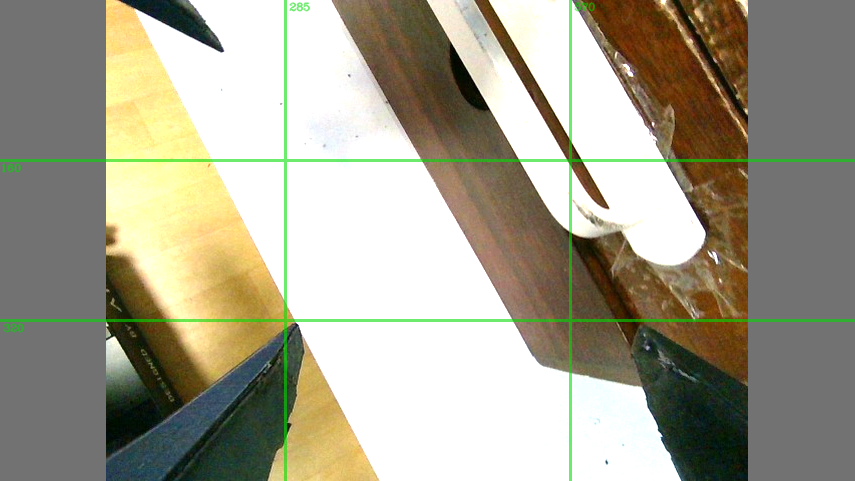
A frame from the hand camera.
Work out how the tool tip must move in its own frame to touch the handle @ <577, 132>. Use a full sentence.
The gripper-frame move from the fingertips to the handle @ <577, 132> is 49 mm to the right, 32 mm up and 76 mm forward.
